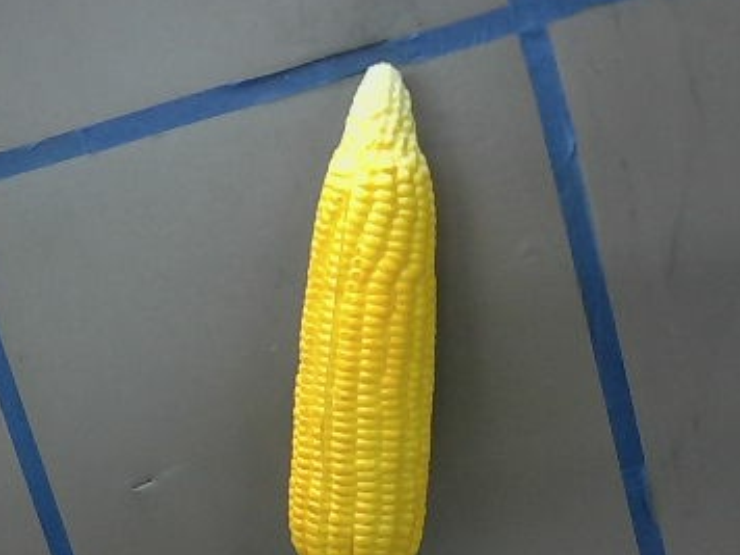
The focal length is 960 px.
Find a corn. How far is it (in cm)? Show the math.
Pixel: (366, 329)
Opposite edges: (302, 317), (432, 325)
Size in pixels = √((432 − 302)² + (325 − 317)²) = 130 px
True size ≈ 4.6 cm
Depth = focal length × true size / size in pixels = 960 × 4.6 / 130 = 34.0 cm
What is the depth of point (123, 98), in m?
0.367
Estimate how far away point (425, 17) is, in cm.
34.8
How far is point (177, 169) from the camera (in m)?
0.371
